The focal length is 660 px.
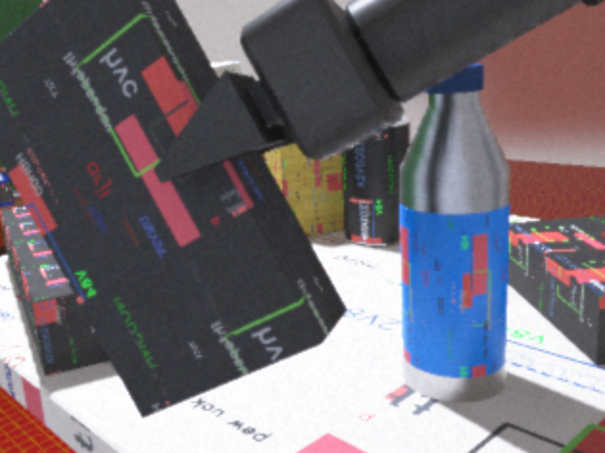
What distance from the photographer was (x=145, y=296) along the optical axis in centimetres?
27.1

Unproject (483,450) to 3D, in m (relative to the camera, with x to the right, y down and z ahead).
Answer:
(0.087, 0.110, 0.342)

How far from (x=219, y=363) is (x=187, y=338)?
0.055 feet

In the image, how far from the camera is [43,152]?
10.69 inches

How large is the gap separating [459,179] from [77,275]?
196 millimetres

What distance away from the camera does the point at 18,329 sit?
501 millimetres

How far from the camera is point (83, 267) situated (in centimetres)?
27.8

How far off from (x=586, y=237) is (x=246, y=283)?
347 mm

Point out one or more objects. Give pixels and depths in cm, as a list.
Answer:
- bottle (454,246): 36.0 cm
- can (375,187): 63.9 cm

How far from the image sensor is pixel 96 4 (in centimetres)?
24.8

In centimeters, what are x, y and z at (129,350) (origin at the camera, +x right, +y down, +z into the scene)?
(-7.5, 5.4, 28.0)

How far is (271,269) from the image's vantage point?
0.250 m

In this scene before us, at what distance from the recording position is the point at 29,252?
0.515 meters

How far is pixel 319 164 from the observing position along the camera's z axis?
0.691m

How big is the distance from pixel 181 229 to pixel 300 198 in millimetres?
439
